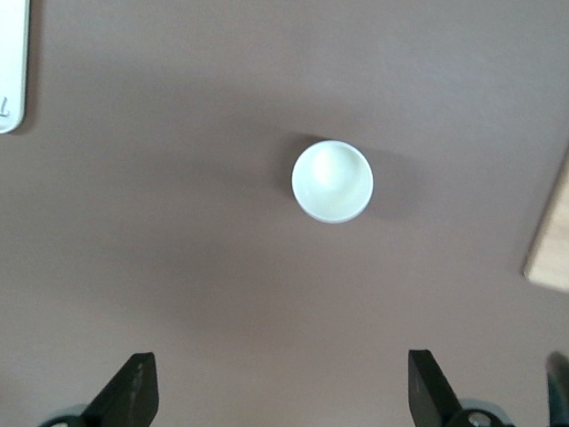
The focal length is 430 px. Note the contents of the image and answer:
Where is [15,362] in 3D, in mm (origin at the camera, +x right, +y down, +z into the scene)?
(-379, 210, 629)

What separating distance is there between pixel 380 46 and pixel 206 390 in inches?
19.06

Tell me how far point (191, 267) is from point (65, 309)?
0.637 ft

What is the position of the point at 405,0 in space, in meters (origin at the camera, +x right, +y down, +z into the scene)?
(0.122, -0.215, 0.415)

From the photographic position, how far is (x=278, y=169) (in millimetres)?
486

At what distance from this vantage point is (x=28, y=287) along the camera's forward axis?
59.0 cm

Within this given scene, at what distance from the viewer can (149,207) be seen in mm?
527

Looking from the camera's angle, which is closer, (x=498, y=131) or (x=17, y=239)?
(x=498, y=131)

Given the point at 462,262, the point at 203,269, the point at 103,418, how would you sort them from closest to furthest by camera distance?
the point at 103,418
the point at 462,262
the point at 203,269

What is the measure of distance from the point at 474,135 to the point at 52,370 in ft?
2.086

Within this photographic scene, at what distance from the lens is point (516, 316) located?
48.6cm

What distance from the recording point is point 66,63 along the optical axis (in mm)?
494

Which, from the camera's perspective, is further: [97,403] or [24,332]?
[24,332]

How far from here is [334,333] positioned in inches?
20.94

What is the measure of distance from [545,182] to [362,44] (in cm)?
24.5

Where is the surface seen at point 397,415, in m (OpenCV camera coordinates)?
(0.147, 0.261, 0.549)

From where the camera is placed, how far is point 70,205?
1.787ft

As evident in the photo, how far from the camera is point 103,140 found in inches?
20.20

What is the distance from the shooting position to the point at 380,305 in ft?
1.675

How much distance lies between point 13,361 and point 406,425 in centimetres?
55.1

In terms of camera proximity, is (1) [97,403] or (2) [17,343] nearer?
(1) [97,403]

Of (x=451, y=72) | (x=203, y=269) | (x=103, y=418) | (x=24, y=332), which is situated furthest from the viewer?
(x=24, y=332)

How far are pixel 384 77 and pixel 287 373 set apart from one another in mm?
384
